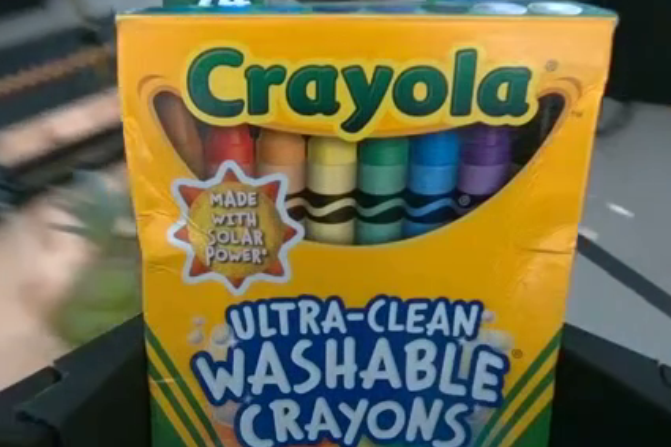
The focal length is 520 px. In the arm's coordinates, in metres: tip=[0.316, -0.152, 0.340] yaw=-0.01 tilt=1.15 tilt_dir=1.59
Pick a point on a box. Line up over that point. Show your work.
Box: at (356, 245)
Going straight down, the gripper lands at: (344, 320)
Gap right in the image ≈ 0.001 m
Gap up in the image ≈ -0.013 m, after correcting for the viewing angle (in raw pixels, the point is above the landing spot)
Image right, in the arm's axes = (cos(yaw), sin(yaw)) = (cos(-0.01), sin(-0.01)) = (1.000, -0.010)
Image up, in the arm's axes = (-sin(yaw), cos(yaw)) = (0.010, 1.000)
Move = gap right × image right + gap up × image up = 0.001 × (1.000, -0.010) + (-0.013) × (0.010, 1.000) = (0.001, -0.013) m
New position = tip + move = (0.316, -0.152) + (0.001, -0.013) = (0.317, -0.165) m
Distance to move = √(0.001² + (-0.013)²) = 0.013 m
Lined up before moving (within 0.02 m)? 0.013 < 0.02, so yes
